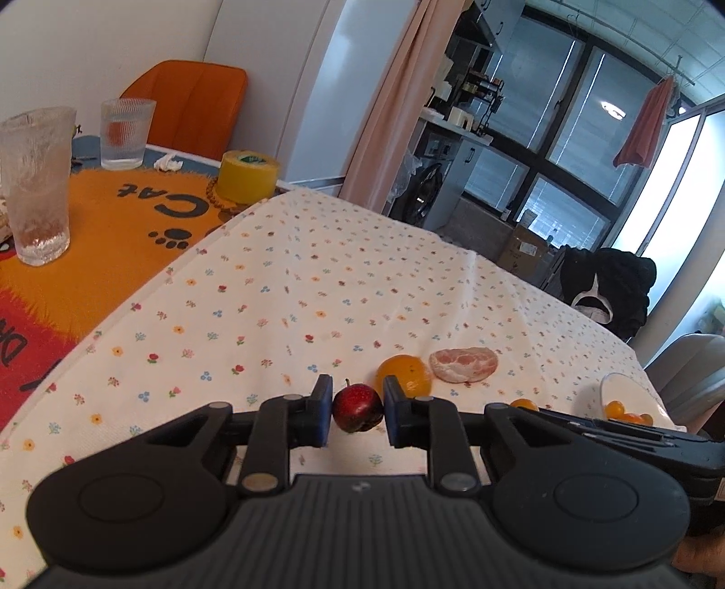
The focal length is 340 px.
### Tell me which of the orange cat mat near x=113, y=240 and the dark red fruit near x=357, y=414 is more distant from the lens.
The orange cat mat.

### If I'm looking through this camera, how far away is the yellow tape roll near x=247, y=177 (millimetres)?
382 millimeters.

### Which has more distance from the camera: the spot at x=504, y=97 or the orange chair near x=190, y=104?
The spot at x=504, y=97.

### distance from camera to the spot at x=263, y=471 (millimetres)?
63 millimeters.

